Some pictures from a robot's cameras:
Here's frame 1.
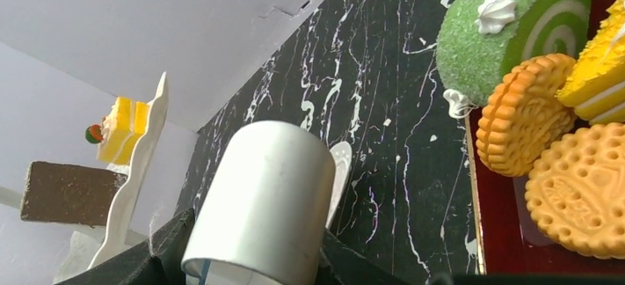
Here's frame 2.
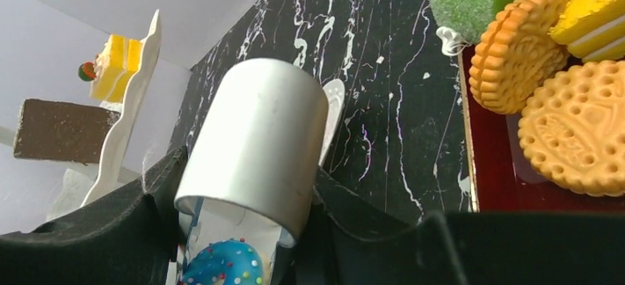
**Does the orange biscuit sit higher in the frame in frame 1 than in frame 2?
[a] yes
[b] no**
[b] no

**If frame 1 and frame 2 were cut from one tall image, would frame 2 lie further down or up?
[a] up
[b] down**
[b] down

